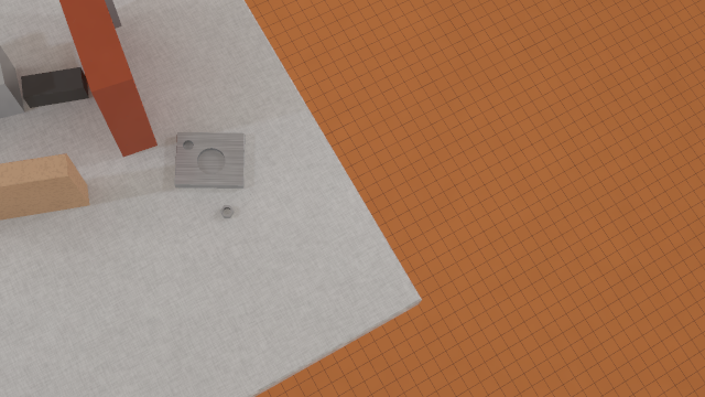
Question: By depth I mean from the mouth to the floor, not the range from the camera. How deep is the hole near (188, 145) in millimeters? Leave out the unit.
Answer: 6

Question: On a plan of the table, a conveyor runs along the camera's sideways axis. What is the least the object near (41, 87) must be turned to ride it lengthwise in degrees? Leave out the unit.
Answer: 13

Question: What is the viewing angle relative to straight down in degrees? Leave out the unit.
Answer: 19

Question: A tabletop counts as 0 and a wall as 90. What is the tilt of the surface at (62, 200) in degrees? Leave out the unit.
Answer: 90

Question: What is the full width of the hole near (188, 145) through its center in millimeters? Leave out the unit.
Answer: 12

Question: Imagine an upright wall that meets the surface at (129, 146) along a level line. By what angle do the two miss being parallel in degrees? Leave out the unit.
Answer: 0

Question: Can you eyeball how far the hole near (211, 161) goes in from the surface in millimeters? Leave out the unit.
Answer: 6

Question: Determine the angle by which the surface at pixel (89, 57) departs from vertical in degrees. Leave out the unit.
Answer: 90

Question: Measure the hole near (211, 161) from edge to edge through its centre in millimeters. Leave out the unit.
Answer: 31

